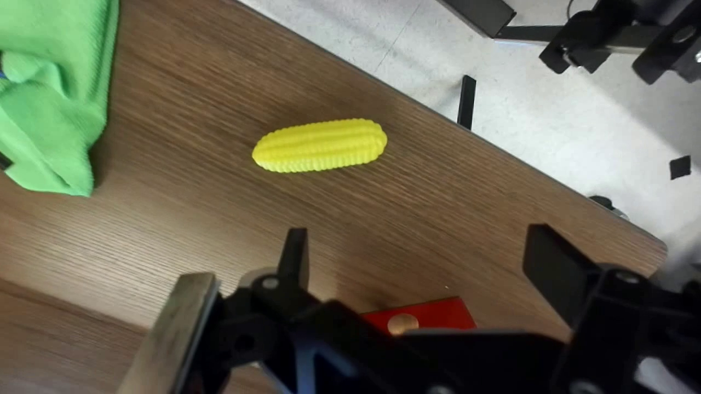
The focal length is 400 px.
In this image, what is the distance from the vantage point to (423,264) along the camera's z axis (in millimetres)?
350

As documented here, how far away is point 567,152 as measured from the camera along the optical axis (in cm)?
115.2

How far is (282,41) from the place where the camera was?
0.290 meters

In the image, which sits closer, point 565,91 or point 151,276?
point 151,276

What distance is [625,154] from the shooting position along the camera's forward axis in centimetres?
115.7

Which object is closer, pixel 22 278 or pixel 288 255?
pixel 288 255

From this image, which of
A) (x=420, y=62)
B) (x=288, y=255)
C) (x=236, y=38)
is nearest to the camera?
(x=288, y=255)

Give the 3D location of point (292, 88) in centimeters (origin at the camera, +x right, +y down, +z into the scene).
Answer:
(-4.6, -8.3, 30.2)

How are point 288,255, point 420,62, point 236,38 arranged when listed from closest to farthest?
1. point 288,255
2. point 236,38
3. point 420,62

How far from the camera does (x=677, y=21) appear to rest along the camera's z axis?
0.230m

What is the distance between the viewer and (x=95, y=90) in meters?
0.293

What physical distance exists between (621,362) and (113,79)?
13.32 inches

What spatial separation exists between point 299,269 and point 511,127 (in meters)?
1.113

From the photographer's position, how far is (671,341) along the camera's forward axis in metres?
0.113

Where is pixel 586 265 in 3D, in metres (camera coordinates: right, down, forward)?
(0.074, 0.021, 0.127)

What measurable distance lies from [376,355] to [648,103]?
1.323m

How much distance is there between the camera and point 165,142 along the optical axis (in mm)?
312

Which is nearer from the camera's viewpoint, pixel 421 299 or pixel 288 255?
pixel 288 255

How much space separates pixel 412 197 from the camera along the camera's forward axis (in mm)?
325

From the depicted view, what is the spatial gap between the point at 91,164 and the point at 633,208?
1406mm

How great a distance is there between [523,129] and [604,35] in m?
0.902

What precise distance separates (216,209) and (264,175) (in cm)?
5.1

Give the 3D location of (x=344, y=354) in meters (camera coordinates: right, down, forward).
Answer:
(-0.002, 0.031, 0.080)
